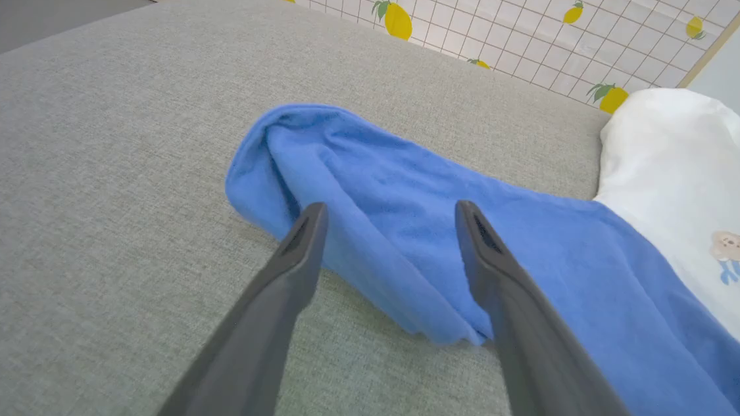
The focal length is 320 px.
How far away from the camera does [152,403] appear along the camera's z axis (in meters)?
0.116

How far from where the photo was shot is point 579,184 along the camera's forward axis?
22.5 centimetres

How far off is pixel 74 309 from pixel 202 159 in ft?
0.304

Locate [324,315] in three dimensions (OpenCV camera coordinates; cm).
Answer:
(-2.0, 4.6, 14.2)

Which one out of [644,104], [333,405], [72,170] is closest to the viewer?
[333,405]

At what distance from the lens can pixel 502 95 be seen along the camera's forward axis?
30.6 centimetres

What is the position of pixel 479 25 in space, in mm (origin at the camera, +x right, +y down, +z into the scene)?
(272, -455, 761)

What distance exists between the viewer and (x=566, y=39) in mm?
709

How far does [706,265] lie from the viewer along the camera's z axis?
0.185 metres

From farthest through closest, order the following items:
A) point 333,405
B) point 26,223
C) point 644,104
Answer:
point 644,104 → point 26,223 → point 333,405

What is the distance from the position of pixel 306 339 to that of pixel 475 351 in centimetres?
7.3

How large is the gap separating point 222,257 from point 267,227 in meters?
0.028

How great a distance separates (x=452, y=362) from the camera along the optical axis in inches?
5.42

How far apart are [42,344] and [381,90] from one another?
0.249 meters

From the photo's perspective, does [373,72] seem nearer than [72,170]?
No

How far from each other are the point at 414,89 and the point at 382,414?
0.784 feet

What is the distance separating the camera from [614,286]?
160 millimetres

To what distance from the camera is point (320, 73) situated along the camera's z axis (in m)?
0.268

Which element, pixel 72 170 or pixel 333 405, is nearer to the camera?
pixel 333 405

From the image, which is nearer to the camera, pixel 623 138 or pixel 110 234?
pixel 110 234

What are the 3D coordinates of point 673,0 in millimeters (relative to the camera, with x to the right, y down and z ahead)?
(621, -424, 585)

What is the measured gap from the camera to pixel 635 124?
26.5cm

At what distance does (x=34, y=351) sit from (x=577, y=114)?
0.417 m
